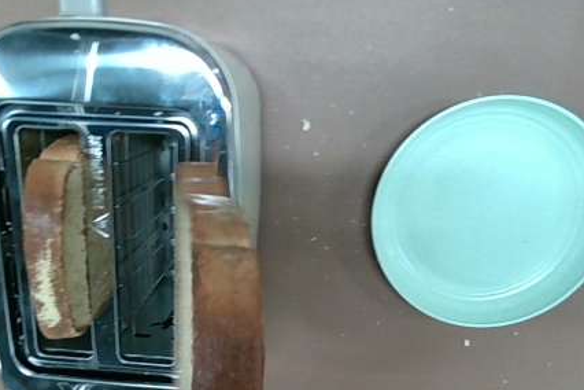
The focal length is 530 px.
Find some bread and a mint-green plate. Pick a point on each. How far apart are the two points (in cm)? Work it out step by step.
Bread: at (69, 257), depth ≈ 27.0 cm
Mint-green plate: at (495, 208), depth ≈ 45.7 cm
Offset across the image ≈ 30.3 cm
Depth offset = 45.7 - 27.0 = 18.7 cm
Distance = √(offset across the image² + depth offset²) = √(30.3² + 18.7²) = 35.6 cm
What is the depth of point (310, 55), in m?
0.436
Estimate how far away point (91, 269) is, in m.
0.298
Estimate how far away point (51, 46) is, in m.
0.270
